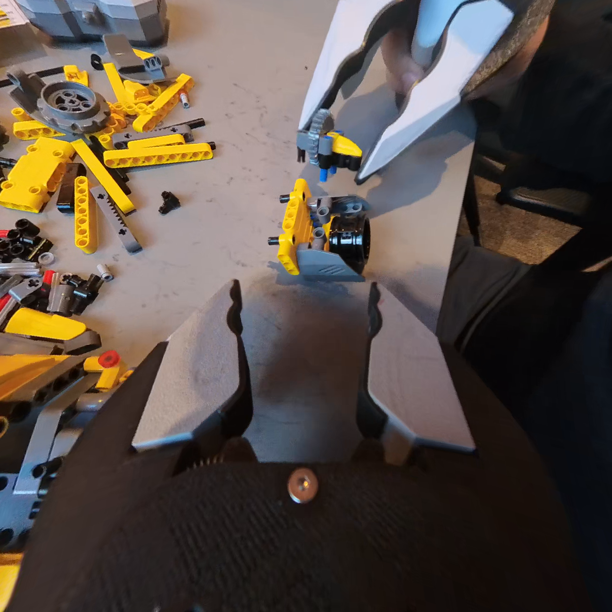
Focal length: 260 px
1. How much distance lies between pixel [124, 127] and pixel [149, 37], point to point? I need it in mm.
Taking depth into account, pixel [124, 127] and pixel [149, 37] are 97 millimeters apart.
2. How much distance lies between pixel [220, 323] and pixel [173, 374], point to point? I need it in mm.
Taking depth into account, pixel [220, 323] and pixel [173, 374] are 26 millimeters apart.
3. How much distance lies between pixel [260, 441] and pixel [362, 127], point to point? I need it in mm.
Taking depth into account, pixel [260, 441] and pixel [362, 127] are 257 millimeters apart.
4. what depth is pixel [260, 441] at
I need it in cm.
Pixel [260, 441] appears at a camera distance of 13.8 centimeters.
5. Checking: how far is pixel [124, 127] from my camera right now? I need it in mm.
Looking through the camera, pixel [124, 127] is about 198 millimeters away.
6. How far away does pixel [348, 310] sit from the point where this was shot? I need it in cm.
The camera sees pixel [348, 310] at a depth of 16.8 centimeters.
